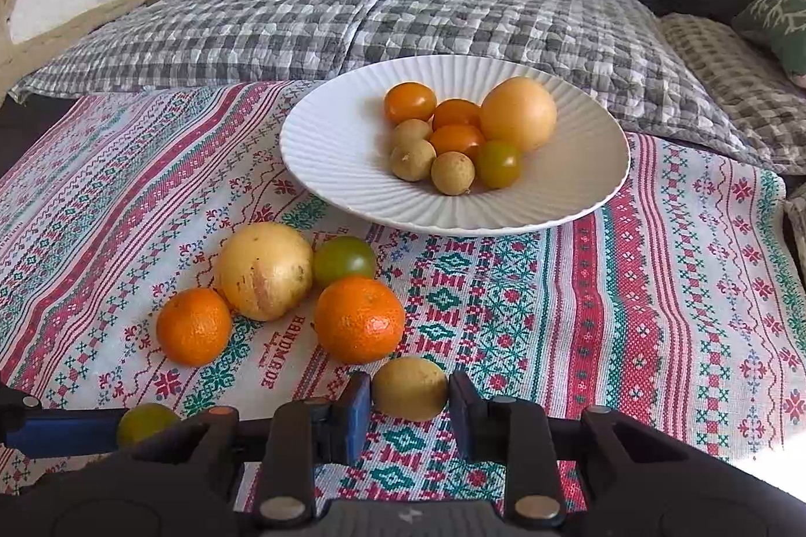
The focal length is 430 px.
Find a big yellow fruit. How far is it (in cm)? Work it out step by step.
Pixel: (265, 263)
Endpoints: (264, 222), (264, 320)
Size in pixels = 320 - 222 = 98 px
Physical size: about 4.6 cm
Distance = focal length * physical size / size in pixels = 430 * 4.6 / 98 = 20.2 cm
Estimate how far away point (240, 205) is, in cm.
25.4
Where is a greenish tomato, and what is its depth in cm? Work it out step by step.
Pixel: (339, 258)
Endpoints: (313, 266), (373, 253)
Size in pixels = sqrt((373 - 313)^2 + (266 - 253)^2) = 61 px
Physical size: about 2.8 cm
Distance = focal length * physical size / size in pixels = 430 * 2.8 / 61 = 19.7 cm
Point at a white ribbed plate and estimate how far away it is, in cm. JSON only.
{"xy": [336, 132], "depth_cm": 26.5}
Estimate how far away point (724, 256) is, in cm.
21.3
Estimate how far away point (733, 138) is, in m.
0.250
